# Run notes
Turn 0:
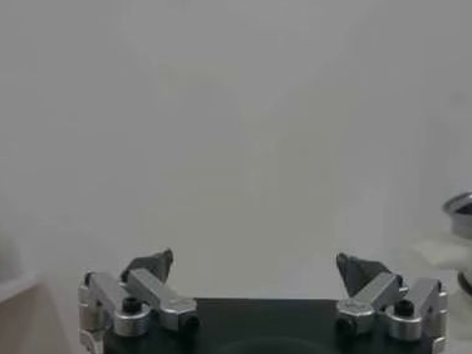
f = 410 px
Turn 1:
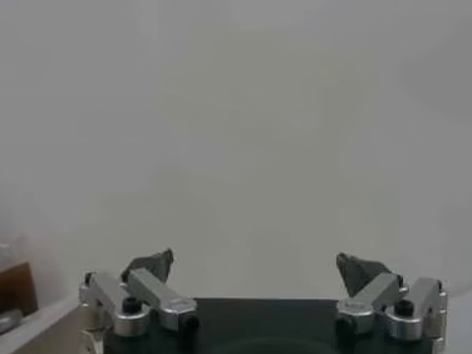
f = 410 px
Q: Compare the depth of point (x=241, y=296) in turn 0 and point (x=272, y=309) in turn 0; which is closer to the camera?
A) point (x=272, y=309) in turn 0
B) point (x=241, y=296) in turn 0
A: A) point (x=272, y=309) in turn 0
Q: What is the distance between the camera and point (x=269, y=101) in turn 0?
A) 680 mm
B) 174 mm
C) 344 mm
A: A) 680 mm
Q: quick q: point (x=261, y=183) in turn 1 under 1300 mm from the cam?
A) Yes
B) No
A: A) Yes
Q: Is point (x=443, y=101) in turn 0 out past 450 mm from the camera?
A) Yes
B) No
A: A) Yes
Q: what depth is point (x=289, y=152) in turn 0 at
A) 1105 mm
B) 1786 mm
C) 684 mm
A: C) 684 mm
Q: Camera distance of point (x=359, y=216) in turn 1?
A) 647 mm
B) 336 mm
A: A) 647 mm
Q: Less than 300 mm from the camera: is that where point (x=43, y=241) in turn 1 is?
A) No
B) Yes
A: A) No
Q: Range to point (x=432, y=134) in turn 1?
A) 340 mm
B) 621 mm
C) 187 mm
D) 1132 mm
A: B) 621 mm
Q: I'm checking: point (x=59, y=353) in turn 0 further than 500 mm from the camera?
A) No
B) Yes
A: B) Yes
